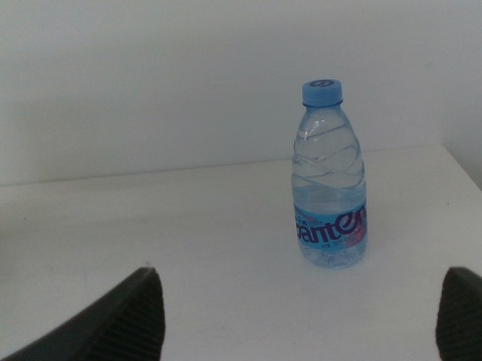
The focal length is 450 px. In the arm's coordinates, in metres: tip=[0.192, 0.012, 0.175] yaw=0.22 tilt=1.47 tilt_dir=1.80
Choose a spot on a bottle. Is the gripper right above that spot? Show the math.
Bottle: at (327, 179)
Going straight down, the gripper lands: below the image
Error right in the image ≈ 0.026 m
Error up in the image ≈ 0.240 m
Image right, in the arm's axes = (cos(yaw), sin(yaw)) = (cos(0.22), sin(0.22)) = (0.976, 0.218)
Image up, in the arm's axes = (-sin(yaw), cos(yaw)) = (-0.218, 0.976)
Move = error right × image right + error up × image up = 0.026 × (0.976, 0.218) + 0.240 × (-0.218, 0.976) = (-0.027, 0.240) m
Goal = tip + move = (0.192, 0.012) + (-0.027, 0.240) = (0.165, 0.252) m
Distance to move = √((-0.027)² + 0.240²) = 0.242 m
Lined up (within 0.02 m)? 0.242 ≥ 0.02, so no
